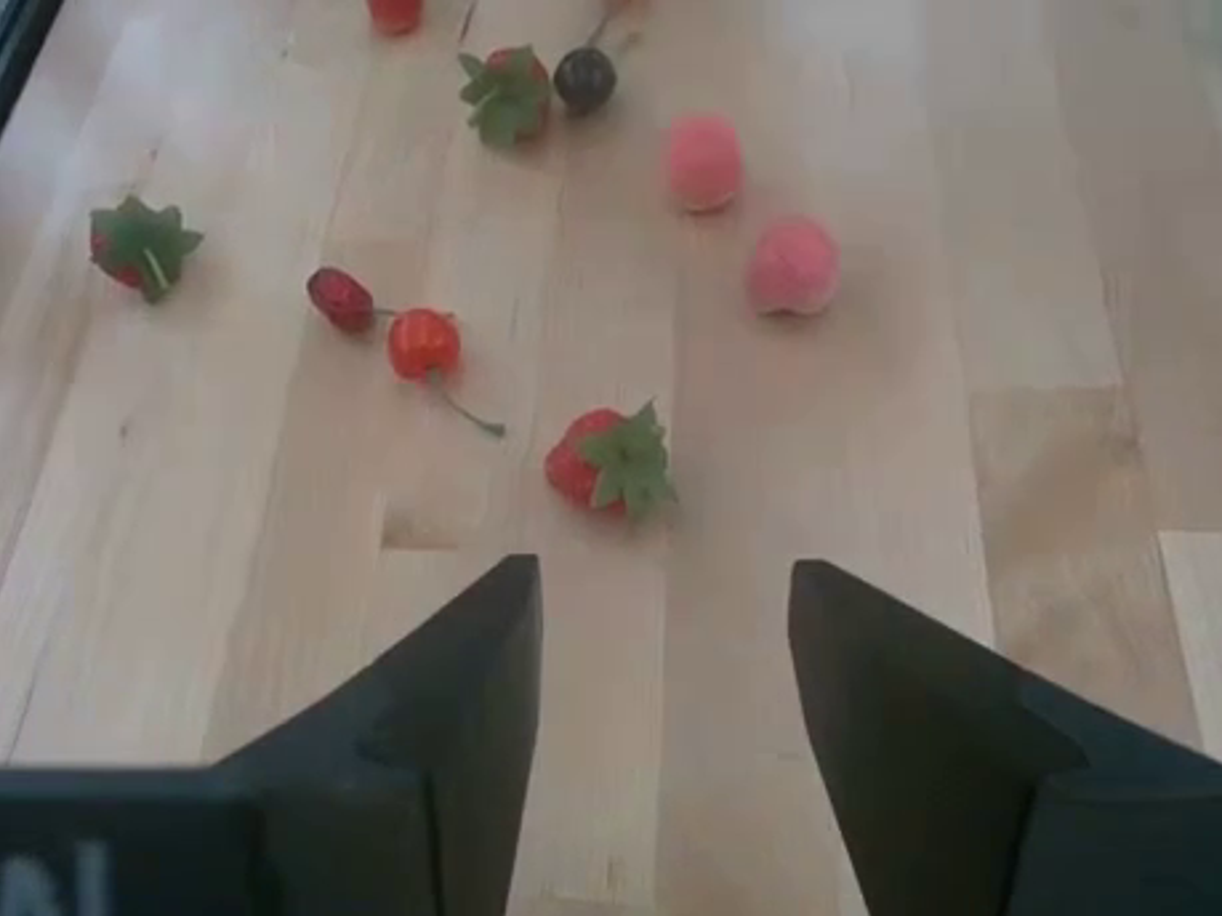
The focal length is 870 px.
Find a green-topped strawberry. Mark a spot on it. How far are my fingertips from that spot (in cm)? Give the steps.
Where the fingertips would meet: at (666, 626), depth ≈ 10.9 cm
Green-topped strawberry: at (139, 238), depth ≈ 32.8 cm
Forward = object depth - fingertip depth = 32.8 - 10.9 = 21.9 cm
Right of the fingertips ≈ -17.9 cm
Down from the fingertips ≈ -11.0 cm
Total distance = √(forward² + right² + down²) = √(21.9² + (-17.9)² + (-11.0)²) = 30.3 cm
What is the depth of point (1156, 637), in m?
0.234
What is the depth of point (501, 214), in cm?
33.7
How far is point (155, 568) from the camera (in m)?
0.293
